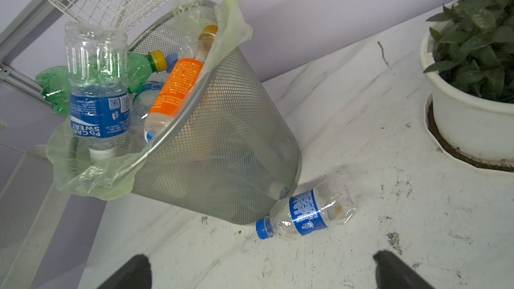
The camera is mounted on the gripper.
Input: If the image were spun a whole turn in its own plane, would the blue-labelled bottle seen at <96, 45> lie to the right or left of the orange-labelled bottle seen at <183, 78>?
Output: left
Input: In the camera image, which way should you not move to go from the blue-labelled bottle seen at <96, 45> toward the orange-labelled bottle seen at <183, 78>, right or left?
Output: left
